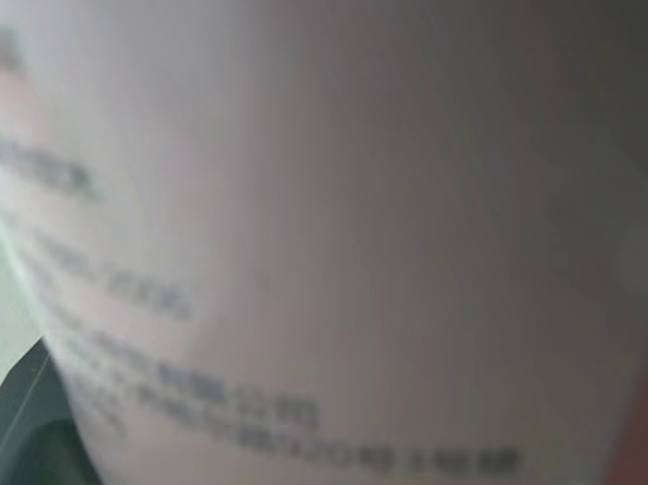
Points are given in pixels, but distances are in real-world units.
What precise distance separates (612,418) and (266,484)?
0.047 metres

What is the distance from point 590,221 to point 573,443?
0.032 m

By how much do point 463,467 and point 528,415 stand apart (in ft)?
0.038

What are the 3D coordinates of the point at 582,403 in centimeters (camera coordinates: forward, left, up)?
(7.4, -3.2, -2.0)

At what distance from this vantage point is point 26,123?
0.237ft

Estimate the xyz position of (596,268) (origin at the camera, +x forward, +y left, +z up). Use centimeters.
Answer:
(6.4, -3.0, -0.3)

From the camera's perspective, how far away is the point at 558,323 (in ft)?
0.216

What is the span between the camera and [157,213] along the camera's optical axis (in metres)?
0.064

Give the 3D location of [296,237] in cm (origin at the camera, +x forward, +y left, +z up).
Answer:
(6.2, 0.3, 0.1)

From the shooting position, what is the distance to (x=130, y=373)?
0.254 feet

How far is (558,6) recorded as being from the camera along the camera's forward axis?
5.4 cm

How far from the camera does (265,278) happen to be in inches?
2.55

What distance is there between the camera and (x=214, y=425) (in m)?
0.079

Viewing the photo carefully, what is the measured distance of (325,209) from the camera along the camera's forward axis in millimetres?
60

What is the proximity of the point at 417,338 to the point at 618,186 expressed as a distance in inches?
1.03

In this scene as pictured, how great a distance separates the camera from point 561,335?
0.219ft

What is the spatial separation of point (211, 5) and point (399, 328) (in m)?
0.038
